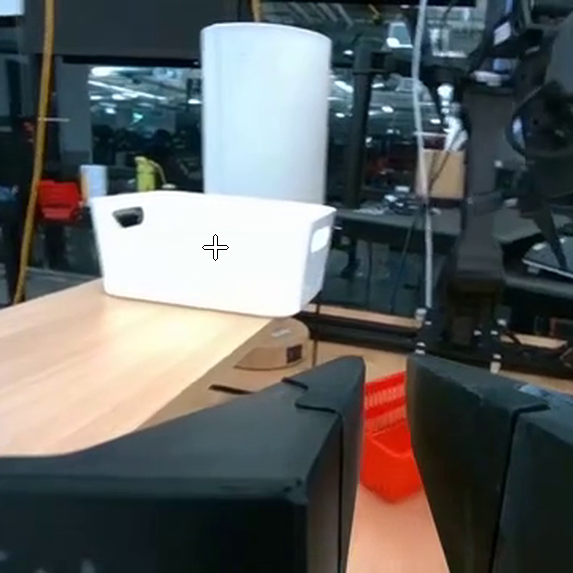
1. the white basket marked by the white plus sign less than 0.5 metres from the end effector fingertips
yes
